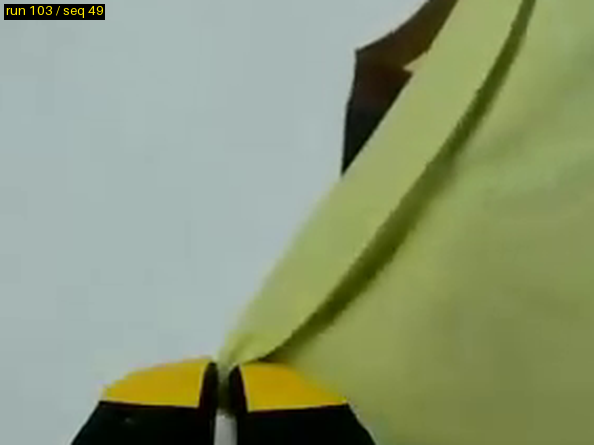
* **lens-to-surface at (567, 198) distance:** 13.1 centimeters
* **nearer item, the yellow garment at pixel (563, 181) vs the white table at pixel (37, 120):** the yellow garment
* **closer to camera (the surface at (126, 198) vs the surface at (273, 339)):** the surface at (273, 339)
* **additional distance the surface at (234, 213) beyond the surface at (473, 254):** 2.8 centimeters
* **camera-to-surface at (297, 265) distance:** 13.4 centimeters
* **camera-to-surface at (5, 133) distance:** 18.6 centimeters
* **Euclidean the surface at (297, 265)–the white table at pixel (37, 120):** 14.8 centimeters
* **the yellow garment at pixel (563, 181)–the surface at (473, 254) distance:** 4.4 centimeters
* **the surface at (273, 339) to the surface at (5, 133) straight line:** 17.0 centimeters
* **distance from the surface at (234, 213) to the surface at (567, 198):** 11.8 centimeters
